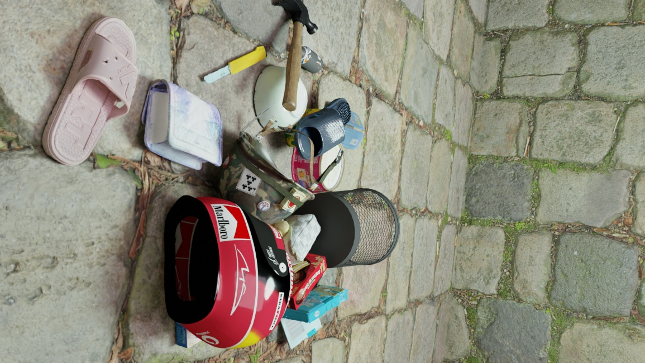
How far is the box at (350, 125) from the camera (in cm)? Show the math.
Edge pixels: (336, 98), (356, 148)
True span ~ 15.5 cm
Span in pixels = sqrt((356 - 336)**2 + (148 - 98)**2) = 54 px
Focal length ~ 510 px
Depth = focal length * true span / span in pixels = 510 * 15.5 / 54 = 146.4 cm
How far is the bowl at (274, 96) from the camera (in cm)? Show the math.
Edge pixels: (280, 66), (280, 126)
True span ~ 13.8 cm
Span in pixels = 126 - 66 = 60 px
Depth = focal length * true span / span in pixels = 510 * 13.8 / 60 = 117.3 cm
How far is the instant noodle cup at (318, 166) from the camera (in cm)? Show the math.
Edge pixels: (291, 168), (343, 168)
True span ~ 13.8 cm
Span in pixels = 343 - 291 = 52 px
Depth = focal length * true span / span in pixels = 510 * 13.8 / 52 = 135.3 cm
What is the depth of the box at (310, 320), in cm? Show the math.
Edge pixels: (286, 337), (347, 289)
True span ~ 21.0 cm
Span in pixels = sqrt((347 - 286)**2 + (337 - 289)**2) = 78 px
Depth = focal length * true span / span in pixels = 510 * 21.0 / 78 = 137.3 cm
